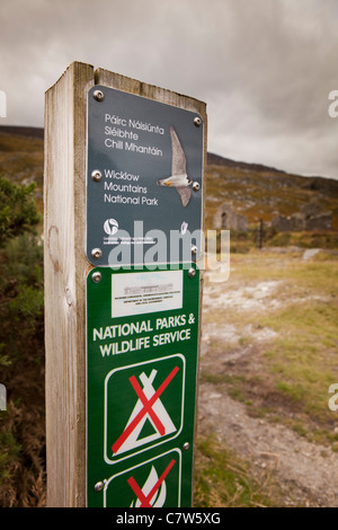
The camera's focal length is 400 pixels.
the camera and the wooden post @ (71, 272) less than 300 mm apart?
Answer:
No
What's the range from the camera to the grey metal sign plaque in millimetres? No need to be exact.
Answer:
636 mm
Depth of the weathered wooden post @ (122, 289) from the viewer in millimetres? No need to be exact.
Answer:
636 mm
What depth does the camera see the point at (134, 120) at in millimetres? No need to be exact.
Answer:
623 mm
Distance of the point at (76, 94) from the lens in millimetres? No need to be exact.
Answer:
567 mm
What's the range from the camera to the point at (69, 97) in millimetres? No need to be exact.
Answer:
575 mm
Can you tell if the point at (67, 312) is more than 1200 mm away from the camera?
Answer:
No
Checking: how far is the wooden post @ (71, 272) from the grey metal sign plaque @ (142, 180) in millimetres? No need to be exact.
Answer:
182 mm
